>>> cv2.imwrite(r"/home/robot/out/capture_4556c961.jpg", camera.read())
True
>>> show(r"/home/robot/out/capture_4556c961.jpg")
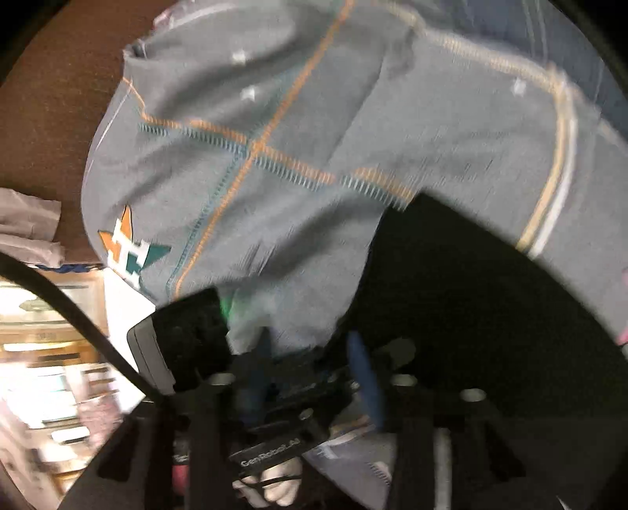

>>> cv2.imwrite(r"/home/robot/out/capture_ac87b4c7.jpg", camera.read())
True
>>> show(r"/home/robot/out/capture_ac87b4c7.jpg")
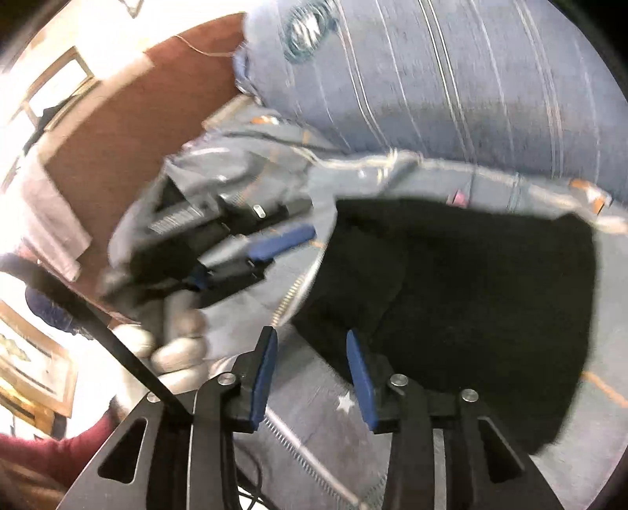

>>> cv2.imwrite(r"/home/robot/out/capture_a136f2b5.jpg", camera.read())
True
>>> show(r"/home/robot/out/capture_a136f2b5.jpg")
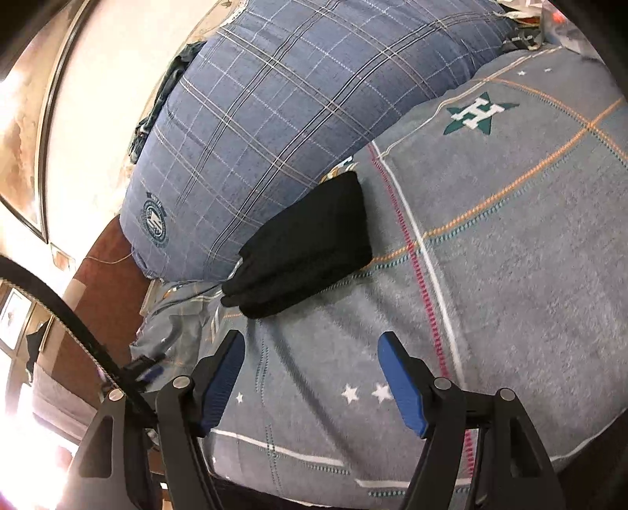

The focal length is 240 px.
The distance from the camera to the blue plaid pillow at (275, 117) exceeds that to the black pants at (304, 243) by 161 millimeters.
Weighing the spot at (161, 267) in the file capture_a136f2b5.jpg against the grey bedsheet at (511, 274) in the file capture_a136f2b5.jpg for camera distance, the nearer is the grey bedsheet at (511, 274) in the file capture_a136f2b5.jpg.
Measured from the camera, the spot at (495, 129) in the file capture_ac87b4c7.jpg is 229 millimeters away.
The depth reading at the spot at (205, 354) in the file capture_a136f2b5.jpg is 499 millimeters.
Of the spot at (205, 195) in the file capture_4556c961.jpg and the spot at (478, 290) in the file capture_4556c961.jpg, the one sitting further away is the spot at (205, 195) in the file capture_4556c961.jpg.
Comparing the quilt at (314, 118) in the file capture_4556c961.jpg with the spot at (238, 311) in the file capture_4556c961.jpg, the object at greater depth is the spot at (238, 311) in the file capture_4556c961.jpg.
